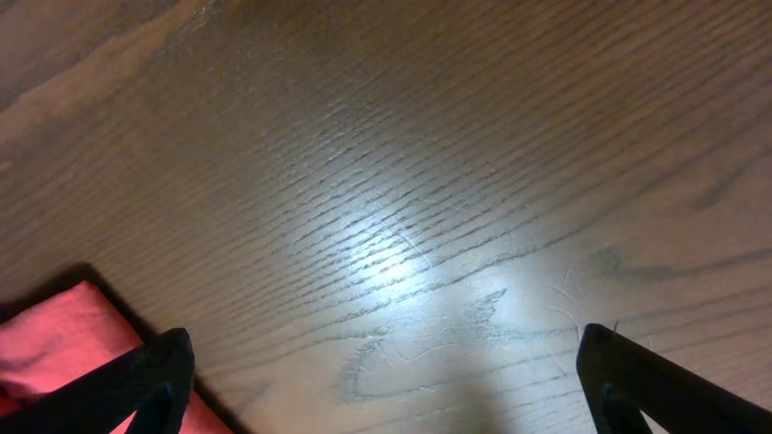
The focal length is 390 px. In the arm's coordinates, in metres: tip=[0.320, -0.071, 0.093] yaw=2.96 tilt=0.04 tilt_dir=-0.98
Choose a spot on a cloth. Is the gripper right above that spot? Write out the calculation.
Cloth: at (70, 333)
Going straight down, the gripper lands at: (390, 203)
Error right in the picture ≈ -0.183 m
Error up in the picture ≈ -0.080 m
Picture right, in the arm's axes = (cos(yaw), sin(yaw)) = (cos(2.96), sin(2.96)) = (-0.984, 0.181)
Picture up, in the arm's axes = (-sin(yaw), cos(yaw)) = (-0.181, -0.984)
Move = error right × picture right + error up × picture up = -0.183 × (-0.984, 0.181) + (-0.080) × (-0.181, -0.984) = (0.195, 0.046) m
New position = tip + move = (0.320, -0.071) + (0.195, 0.046) = (0.515, -0.025) m
Length of the move = √(0.195² + 0.046²) = 0.200 m
Lined up (within 0.02 m)? 0.200 ≥ 0.02, so no
